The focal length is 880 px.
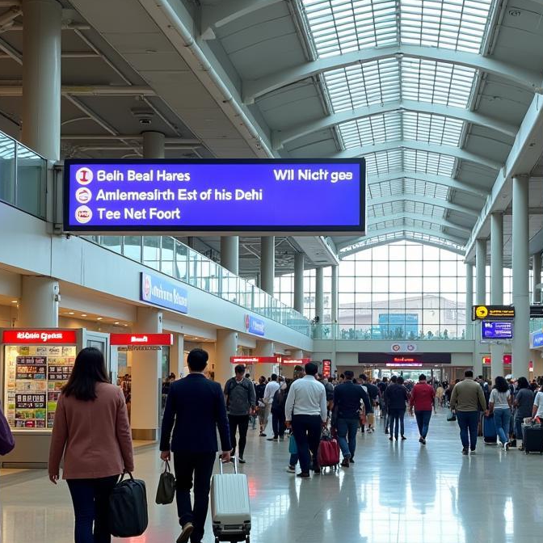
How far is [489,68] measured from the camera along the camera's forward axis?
24286 mm

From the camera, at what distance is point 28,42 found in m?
16.4

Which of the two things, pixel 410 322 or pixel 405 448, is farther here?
pixel 410 322

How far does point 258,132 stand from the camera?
24.8 metres

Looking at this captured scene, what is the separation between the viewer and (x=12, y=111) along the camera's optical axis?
2573 cm

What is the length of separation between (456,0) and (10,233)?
13999mm

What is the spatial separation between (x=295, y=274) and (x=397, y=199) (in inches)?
304

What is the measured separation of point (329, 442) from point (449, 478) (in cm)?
194

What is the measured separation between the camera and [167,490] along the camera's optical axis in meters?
7.10

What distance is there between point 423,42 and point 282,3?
6.93m

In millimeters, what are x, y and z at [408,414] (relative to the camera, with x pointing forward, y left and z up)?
(46840, -7386, -7736)

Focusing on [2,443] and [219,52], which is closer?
[2,443]

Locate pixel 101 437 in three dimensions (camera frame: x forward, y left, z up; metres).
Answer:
(6.34, 1.22, -1.19)

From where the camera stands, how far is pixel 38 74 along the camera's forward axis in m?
16.0

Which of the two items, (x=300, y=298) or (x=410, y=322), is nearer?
(x=300, y=298)

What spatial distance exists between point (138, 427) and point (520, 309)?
50.3ft

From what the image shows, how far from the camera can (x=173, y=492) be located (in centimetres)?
717

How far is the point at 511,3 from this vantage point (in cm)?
2099

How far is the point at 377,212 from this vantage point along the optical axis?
5372cm

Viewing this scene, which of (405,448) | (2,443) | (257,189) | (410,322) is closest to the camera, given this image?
(2,443)

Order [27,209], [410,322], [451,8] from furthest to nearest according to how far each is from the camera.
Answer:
[410,322] > [451,8] > [27,209]

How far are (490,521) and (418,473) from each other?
4993mm

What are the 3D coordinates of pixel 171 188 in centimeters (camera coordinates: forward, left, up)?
(1223, 136, 113)
